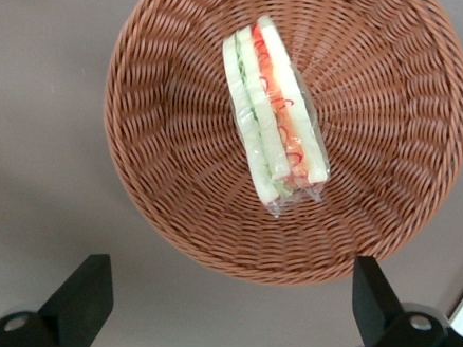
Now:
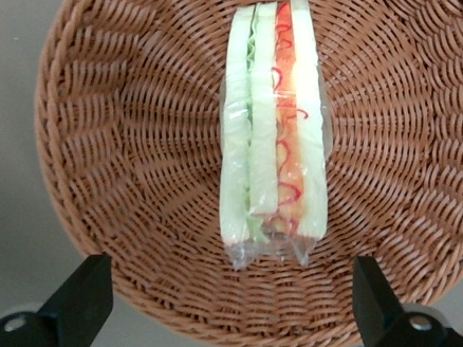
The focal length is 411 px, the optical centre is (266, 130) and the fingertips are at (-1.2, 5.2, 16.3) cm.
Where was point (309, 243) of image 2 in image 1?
[318, 186]
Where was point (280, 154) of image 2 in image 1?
[282, 136]
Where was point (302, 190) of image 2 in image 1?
[302, 154]
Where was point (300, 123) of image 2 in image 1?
[289, 109]
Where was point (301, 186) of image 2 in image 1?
[301, 151]
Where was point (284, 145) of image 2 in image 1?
[283, 128]
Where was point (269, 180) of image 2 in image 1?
[277, 154]
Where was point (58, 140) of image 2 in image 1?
[125, 150]
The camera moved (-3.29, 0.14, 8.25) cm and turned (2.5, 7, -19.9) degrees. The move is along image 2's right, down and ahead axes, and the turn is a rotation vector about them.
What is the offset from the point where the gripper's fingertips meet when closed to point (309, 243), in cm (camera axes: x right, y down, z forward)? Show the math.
Same point in image 1: (318, 186)
Lens distortion: small
With the camera's turn undone = (318, 186) rotated by (-2.5, -7, 19.9) degrees = (243, 210)
Parallax in x = 243 - 309 = -66 px
Pixels from centre = 243 - 266 = -23 px
Depth = (focal length * move right - pixels from centre * move ahead) / parallax = (411 * (-3.29) - (-23) * 8.25) / (-66) = (-1352.19 - (-189.75)) / (-66) = -1162.44 / (-66) = 17.6 cm
Right of the camera = (x - centre x) * depth / focal length = (309 - 266) * 17.6 / 411 = 1.8 cm
Down from the camera = (y - centre y) * depth / focal length = (243 - 130) * 17.6 / 411 = 4.8 cm
From the fingertips = (right, down, depth) - fingertips = (1.8, 4.8, 17.6) - (-1.2, 5.2, 16.3) = (3.0, -0.4, 1.3) cm
Is that point where the fingertips would close? maybe
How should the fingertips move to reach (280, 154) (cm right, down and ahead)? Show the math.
Same point in image 1: (282, 136)
Lens distortion: small
With the camera's turn undone = (282, 136) rotated by (-2.5, -7, 19.9) degrees = (227, 150)
Parallax in x = 227 - 280 = -53 px
Pixels from centre = 227 - 266 = -39 px
Depth = (focal length * move right - pixels from centre * move ahead) / parallax = (411 * (-3.29) - (-39) * 8.25) / (-53) = (-1352.19 - (-321.75)) / (-53) = -1030.44 / (-53) = 19.4 cm
Right of the camera = (x - centre x) * depth / focal length = (280 - 266) * 19.4 / 411 = 0.7 cm
Down from the camera = (y - centre y) * depth / focal length = (154 - 130) * 19.4 / 411 = 1.1 cm
From the fingertips = (right, down, depth) - fingertips = (0.7, 1.1, 19.4) - (-1.2, 5.2, 16.3) = (1.9, -4.1, 3.1) cm
Is that point where the fingertips would close? no
